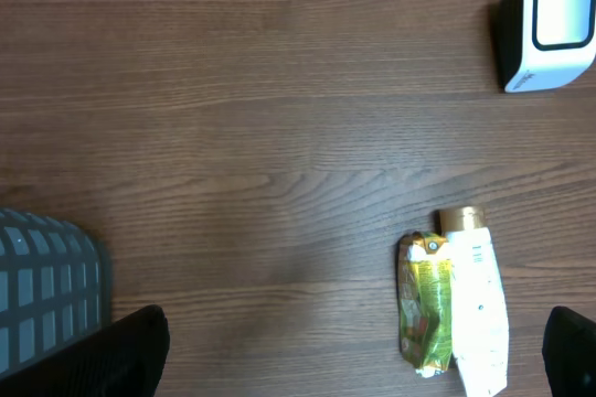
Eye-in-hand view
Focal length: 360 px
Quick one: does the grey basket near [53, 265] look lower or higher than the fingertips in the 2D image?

higher

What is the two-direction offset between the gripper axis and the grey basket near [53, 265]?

left: 23.6 centimeters, down: 9.9 centimeters

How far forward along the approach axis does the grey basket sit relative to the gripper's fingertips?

15.9 centimeters

